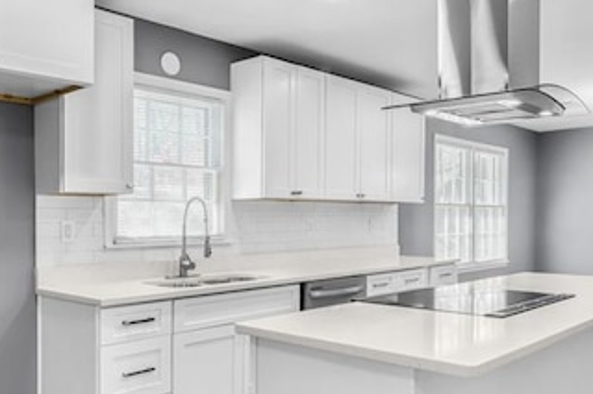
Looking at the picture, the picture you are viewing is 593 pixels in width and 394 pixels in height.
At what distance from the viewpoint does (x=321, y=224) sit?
188 inches

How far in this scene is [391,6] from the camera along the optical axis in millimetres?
3480

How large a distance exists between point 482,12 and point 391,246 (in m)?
3.18

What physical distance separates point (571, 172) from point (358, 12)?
5.37m

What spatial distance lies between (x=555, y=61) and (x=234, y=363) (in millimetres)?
3253

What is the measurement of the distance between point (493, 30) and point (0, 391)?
9.30 ft

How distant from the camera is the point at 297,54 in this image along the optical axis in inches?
173

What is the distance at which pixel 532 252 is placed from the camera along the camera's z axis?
8.12 m

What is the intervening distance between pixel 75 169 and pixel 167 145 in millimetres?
821

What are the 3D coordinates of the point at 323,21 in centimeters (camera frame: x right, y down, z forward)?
(16, -104, 372)

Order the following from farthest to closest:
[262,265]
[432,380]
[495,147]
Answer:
[495,147] → [262,265] → [432,380]

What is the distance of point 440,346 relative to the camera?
1.61 m

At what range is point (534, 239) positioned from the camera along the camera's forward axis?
8145mm

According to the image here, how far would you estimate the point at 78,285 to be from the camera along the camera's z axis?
3.11 meters

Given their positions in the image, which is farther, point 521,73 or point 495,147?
point 495,147

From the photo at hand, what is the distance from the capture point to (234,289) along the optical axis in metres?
3.16

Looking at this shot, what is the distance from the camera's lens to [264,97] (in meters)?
3.94

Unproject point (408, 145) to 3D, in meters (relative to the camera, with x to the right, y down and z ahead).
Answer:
(0.95, -0.43, 5.15)

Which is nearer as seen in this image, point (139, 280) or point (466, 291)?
point (466, 291)

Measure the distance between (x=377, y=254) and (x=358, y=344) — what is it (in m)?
3.68

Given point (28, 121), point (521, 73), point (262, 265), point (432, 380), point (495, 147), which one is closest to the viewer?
point (432, 380)

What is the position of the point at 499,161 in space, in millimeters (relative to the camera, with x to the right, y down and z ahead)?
(2467, -415, 7414)

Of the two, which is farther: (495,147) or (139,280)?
(495,147)
